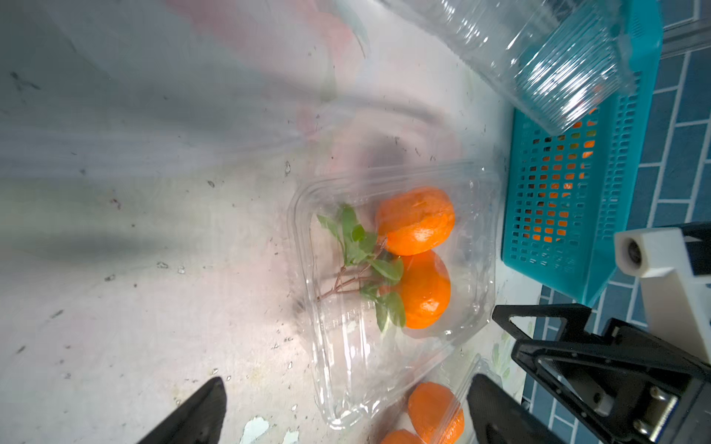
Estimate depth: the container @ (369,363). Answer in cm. About 24.0 centimeters
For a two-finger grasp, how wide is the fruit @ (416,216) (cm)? About 5.3 centimeters
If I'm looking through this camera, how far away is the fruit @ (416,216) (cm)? About 20.9 centimeters
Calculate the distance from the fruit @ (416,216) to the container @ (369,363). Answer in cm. About 13.8 centimeters
